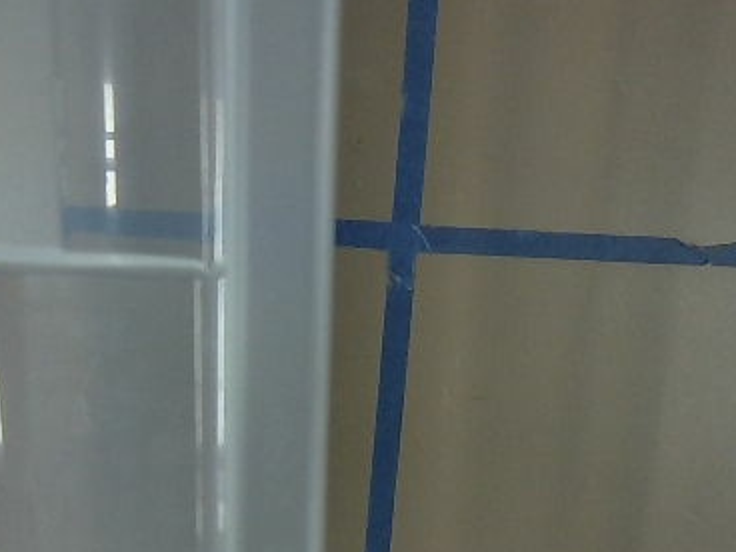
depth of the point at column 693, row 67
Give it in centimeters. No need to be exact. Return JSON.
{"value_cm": 32}
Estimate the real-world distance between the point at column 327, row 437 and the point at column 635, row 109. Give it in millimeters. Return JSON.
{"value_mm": 163}
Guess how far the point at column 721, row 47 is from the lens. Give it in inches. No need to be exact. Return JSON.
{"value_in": 13}
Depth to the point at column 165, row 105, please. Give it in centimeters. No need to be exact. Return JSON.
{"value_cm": 31}
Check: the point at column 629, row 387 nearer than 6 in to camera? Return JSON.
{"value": false}
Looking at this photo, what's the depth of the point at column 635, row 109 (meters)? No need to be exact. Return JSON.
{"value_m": 0.32}
